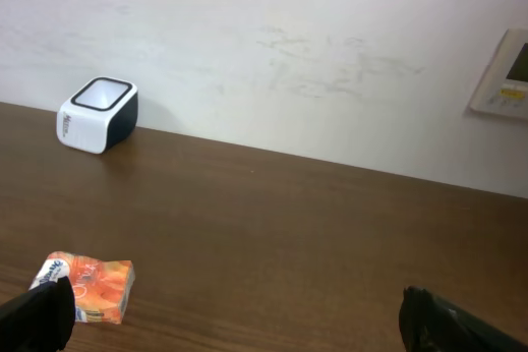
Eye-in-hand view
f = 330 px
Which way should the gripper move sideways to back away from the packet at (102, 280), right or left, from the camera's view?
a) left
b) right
b
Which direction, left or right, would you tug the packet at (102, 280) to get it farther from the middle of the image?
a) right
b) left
b
